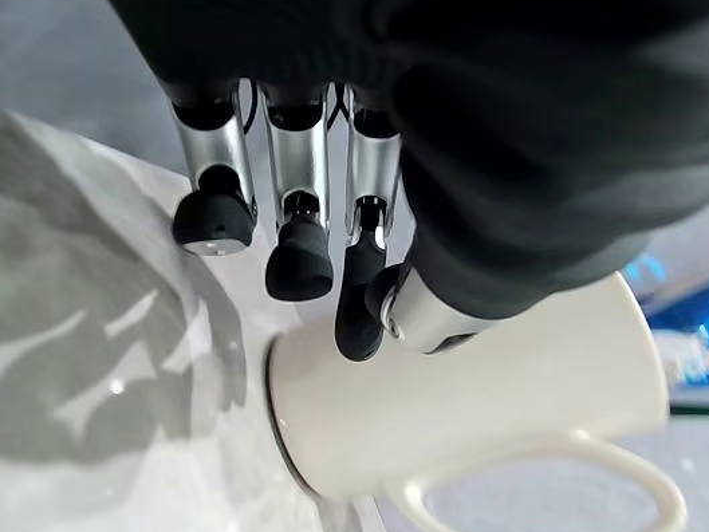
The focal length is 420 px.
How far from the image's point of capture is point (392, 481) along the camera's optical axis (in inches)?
6.48

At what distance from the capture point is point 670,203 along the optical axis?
2.18 inches

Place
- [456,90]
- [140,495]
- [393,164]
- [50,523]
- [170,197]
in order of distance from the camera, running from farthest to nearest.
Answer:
1. [170,197]
2. [393,164]
3. [140,495]
4. [50,523]
5. [456,90]

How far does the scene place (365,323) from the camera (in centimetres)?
13.1

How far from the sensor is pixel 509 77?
0.160 feet

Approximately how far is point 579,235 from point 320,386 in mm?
130

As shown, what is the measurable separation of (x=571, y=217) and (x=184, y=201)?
10.7cm

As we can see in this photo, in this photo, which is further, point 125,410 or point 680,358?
point 680,358

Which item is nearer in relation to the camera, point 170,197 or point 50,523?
point 50,523

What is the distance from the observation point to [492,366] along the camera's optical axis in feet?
0.497

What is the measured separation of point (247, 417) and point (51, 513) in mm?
78

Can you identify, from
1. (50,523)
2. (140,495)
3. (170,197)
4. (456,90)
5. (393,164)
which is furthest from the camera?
(170,197)

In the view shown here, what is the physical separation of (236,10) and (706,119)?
58mm

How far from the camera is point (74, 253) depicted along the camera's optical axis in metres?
0.105

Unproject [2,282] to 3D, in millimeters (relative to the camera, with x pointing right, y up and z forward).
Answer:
(-71, -3, 85)

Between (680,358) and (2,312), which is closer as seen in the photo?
(2,312)

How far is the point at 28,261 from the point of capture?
0.093 metres

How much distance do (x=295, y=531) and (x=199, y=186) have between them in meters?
0.129

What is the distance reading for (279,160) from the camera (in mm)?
135

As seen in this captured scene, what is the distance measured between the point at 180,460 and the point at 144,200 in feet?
0.277

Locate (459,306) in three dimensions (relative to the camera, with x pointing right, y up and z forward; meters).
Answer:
(0.021, -0.008, 0.084)

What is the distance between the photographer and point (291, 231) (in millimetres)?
141

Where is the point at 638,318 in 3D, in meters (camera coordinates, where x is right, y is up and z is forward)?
(0.098, -0.018, 0.142)
